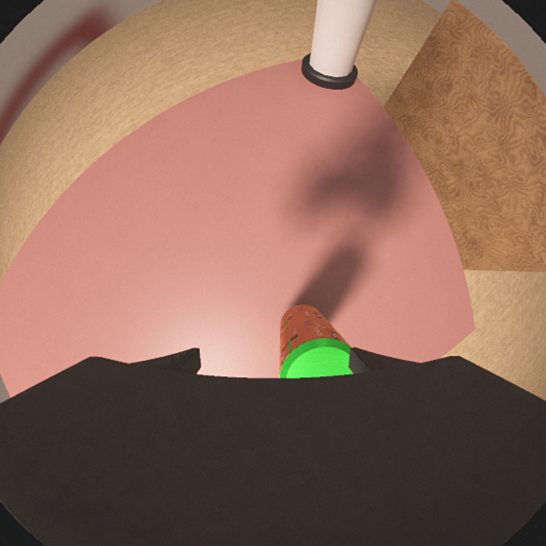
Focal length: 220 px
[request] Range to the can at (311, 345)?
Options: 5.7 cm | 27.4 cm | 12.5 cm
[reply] 12.5 cm
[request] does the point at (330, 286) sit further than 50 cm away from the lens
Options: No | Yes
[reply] No
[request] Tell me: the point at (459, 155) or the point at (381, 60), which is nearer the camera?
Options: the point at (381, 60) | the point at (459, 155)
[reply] the point at (459, 155)
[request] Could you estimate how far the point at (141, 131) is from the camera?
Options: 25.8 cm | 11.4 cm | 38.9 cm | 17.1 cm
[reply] 25.8 cm
